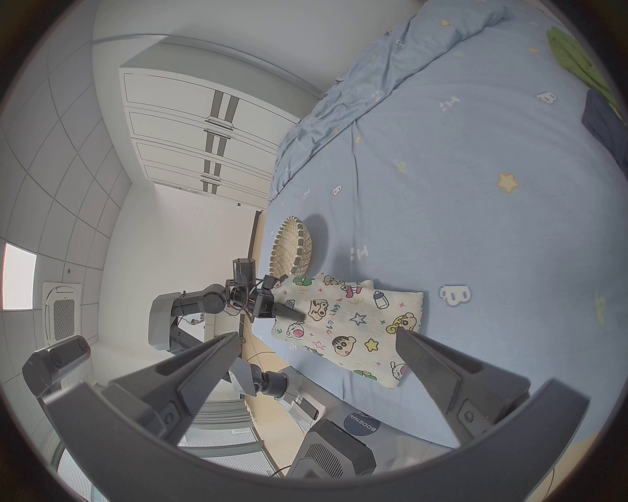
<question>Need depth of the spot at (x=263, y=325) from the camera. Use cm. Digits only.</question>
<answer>84.5</answer>
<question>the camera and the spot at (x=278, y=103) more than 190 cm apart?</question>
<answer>no</answer>
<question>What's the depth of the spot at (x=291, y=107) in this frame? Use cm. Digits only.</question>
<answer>101.5</answer>
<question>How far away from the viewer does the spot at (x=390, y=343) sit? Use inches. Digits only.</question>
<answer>9.9</answer>
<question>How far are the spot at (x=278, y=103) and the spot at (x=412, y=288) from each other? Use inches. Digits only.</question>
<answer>54.2</answer>
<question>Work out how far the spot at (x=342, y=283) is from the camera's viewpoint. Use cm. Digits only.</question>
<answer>35.9</answer>
